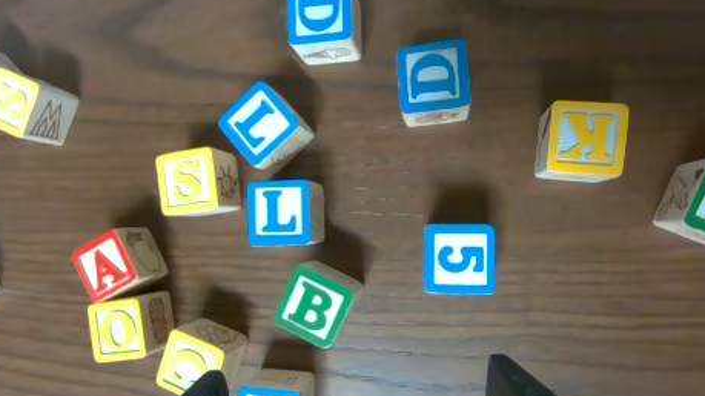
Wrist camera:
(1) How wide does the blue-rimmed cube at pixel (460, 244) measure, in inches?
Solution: 1.2in.
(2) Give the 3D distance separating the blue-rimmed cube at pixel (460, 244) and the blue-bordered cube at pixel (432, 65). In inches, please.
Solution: 3.1in.
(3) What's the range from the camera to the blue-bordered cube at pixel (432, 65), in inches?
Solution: 8.6in.
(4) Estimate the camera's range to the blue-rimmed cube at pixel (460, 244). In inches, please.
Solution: 8.5in.
